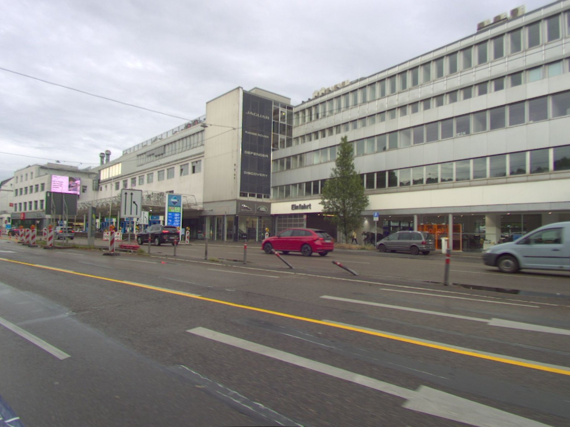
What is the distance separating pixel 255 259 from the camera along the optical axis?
17.5 metres

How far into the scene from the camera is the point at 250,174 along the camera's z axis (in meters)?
45.2

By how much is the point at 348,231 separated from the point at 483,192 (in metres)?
11.1

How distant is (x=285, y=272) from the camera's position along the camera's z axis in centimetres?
1151

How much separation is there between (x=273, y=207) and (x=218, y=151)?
10.3 metres

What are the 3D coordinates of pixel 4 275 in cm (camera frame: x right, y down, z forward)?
(-818, 177, 991)

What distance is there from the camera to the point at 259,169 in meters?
46.3

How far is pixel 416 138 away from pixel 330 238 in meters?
21.9

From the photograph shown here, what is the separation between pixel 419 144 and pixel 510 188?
1093 centimetres

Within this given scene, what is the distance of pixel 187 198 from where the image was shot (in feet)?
175

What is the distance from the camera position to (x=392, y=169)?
33.4 meters

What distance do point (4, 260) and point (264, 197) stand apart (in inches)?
1409

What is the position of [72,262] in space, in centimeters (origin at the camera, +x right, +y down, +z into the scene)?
(-883, 195, 1428)

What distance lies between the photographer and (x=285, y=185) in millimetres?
44899

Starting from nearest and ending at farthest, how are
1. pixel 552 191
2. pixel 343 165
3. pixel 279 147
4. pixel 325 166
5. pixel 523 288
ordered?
pixel 523 288, pixel 552 191, pixel 343 165, pixel 325 166, pixel 279 147

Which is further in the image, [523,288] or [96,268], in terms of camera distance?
[96,268]

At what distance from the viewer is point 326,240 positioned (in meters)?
17.8

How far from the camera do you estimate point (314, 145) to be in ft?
136

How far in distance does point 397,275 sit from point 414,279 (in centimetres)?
92

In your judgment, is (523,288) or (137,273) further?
(137,273)

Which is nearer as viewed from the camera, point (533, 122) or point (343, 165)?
point (533, 122)

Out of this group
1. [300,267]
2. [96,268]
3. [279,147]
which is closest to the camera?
[96,268]

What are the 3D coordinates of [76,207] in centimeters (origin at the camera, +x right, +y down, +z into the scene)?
(-1455, -37, 2403)
